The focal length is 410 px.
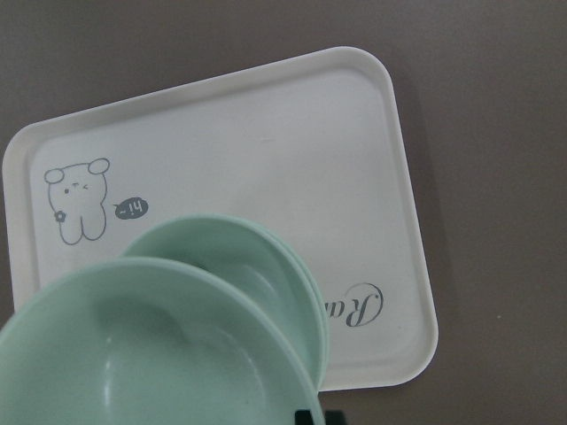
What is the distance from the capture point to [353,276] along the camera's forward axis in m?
0.27

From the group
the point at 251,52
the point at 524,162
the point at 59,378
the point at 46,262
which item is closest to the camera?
the point at 59,378

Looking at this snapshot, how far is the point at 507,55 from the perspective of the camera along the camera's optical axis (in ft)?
0.86

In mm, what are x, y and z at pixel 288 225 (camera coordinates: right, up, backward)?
(3, -10, -284)

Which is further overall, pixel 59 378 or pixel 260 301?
pixel 260 301

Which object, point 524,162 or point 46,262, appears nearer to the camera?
point 524,162

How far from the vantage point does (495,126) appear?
26.0 centimetres

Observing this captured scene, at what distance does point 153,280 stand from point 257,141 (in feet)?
0.42

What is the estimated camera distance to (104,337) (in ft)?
0.71

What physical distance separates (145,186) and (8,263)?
138mm

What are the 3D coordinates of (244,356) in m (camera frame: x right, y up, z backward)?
(-0.022, -0.078, -0.221)

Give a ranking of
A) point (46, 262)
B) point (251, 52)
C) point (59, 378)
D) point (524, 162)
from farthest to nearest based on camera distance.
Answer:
point (46, 262) → point (251, 52) → point (524, 162) → point (59, 378)

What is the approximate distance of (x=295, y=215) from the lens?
284mm

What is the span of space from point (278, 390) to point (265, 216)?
0.385ft

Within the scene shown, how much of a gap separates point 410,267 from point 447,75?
12.8 centimetres

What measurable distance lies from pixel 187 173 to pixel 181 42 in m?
0.10

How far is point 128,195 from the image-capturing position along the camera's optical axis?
31.3 cm

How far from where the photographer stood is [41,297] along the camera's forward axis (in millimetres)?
205

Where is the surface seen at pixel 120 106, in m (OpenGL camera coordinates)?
(-0.127, 0.081, -0.317)

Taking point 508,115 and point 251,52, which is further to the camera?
point 251,52

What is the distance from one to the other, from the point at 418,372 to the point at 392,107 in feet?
0.56

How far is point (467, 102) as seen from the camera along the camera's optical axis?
0.27 meters

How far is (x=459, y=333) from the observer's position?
257mm
